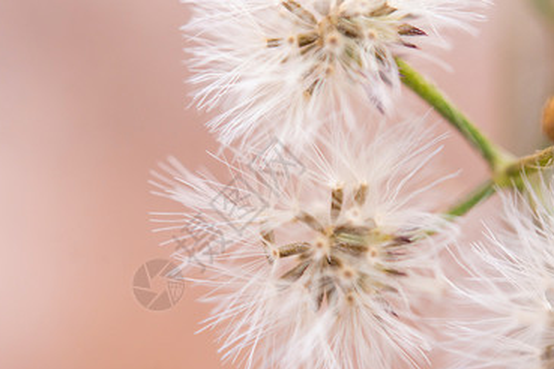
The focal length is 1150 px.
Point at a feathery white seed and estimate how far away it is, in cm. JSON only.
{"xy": [319, 261], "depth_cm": 4.9}
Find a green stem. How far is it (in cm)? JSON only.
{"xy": [452, 116], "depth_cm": 5.0}
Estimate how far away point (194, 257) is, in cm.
4.9
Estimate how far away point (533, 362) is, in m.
0.048
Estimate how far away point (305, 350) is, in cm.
4.8
